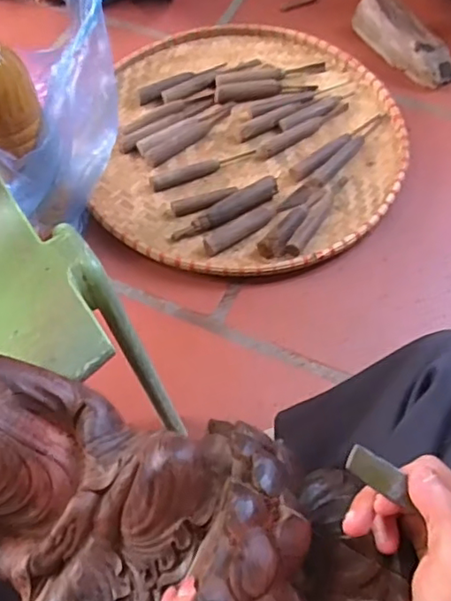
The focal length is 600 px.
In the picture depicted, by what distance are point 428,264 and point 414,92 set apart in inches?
12.85

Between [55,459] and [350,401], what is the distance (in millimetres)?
263

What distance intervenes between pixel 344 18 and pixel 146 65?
35.1cm

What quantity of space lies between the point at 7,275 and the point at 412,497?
37.3 centimetres

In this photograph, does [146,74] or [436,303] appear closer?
[436,303]

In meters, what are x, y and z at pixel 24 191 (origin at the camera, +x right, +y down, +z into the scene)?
(-0.249, -0.135, 0.728)

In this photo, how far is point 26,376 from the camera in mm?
390

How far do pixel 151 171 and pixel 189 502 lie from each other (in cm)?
64.5

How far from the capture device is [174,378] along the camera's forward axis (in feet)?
2.404

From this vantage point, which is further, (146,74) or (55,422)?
(146,74)

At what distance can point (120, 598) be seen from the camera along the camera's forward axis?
34.6 cm

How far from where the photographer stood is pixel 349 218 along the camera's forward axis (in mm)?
851

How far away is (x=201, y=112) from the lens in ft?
3.104

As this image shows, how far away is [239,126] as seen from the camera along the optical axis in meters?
0.929

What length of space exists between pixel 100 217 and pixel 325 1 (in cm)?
59.8

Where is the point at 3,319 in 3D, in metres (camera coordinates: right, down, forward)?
(-0.188, 0.016, 0.496)

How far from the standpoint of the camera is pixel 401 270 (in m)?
0.834

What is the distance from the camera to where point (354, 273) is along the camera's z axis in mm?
835

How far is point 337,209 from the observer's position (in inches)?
33.84

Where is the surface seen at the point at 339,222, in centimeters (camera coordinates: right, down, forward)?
(15.6, -10.8, 84.9)

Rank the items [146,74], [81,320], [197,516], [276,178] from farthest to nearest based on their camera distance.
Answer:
[146,74], [276,178], [81,320], [197,516]

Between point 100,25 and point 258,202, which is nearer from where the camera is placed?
point 100,25

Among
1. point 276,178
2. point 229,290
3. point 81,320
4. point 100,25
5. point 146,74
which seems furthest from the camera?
point 146,74
